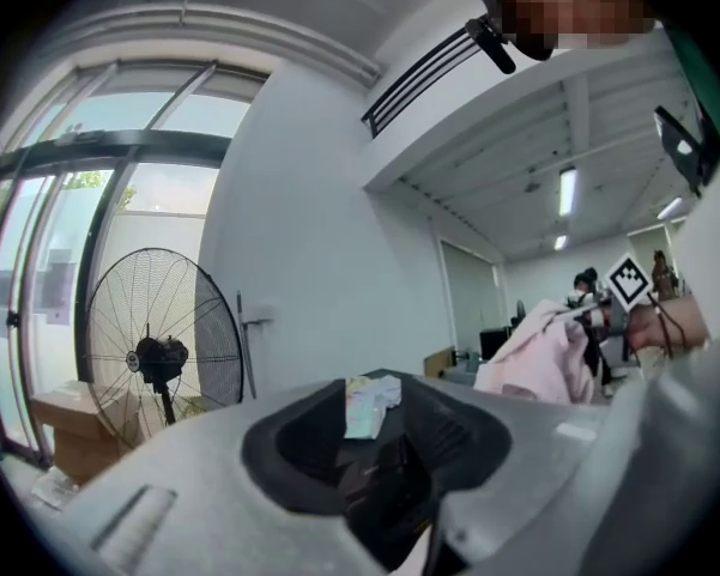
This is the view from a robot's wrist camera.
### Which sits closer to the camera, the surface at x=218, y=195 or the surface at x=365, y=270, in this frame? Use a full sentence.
Of the surface at x=365, y=270 and the surface at x=218, y=195, the one nearer the lens is the surface at x=218, y=195.

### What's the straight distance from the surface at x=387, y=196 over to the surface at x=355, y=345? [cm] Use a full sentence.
distance from the surface at x=387, y=196 to the surface at x=355, y=345 is roughly 155 cm

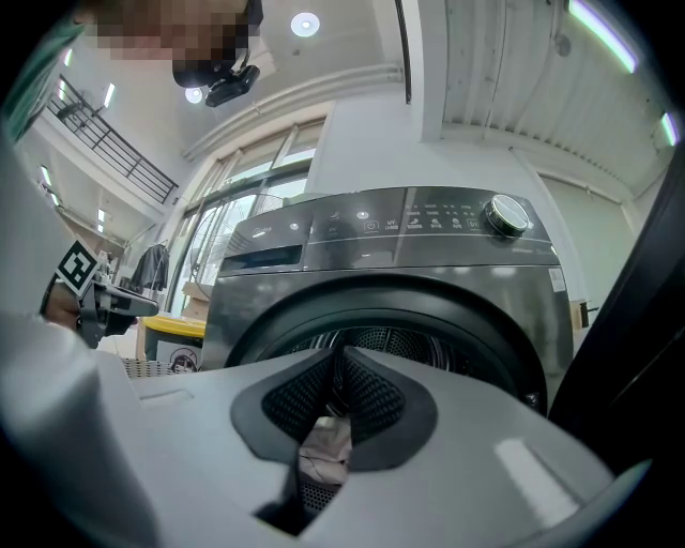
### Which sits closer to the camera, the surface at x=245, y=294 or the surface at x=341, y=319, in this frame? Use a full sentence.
Of the surface at x=341, y=319 and the surface at x=245, y=294, the one nearer the lens is the surface at x=341, y=319.

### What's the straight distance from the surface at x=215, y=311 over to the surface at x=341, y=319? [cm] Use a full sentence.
distance from the surface at x=215, y=311 to the surface at x=341, y=319 is roughly 23 cm

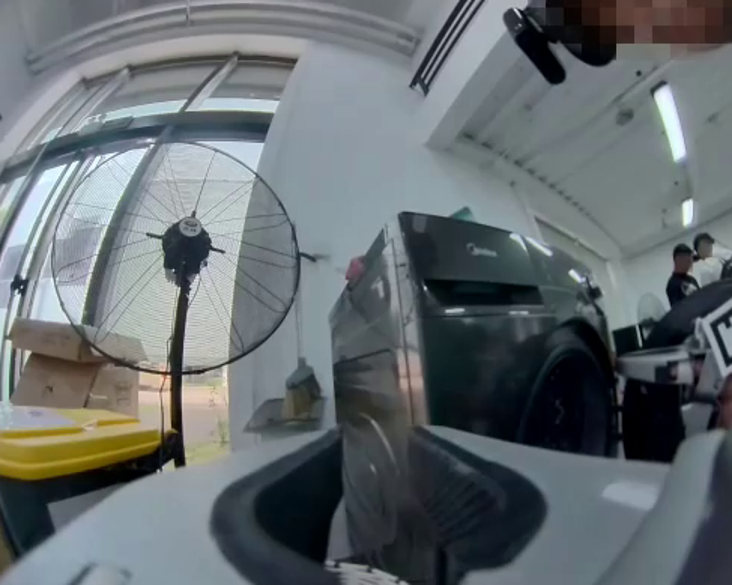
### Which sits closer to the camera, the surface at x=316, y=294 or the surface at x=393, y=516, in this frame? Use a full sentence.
Of the surface at x=393, y=516 and the surface at x=316, y=294, the one nearer the lens is the surface at x=393, y=516.

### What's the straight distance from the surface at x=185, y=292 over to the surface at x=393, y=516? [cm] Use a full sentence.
distance from the surface at x=185, y=292 to the surface at x=393, y=516 is roughly 80 cm

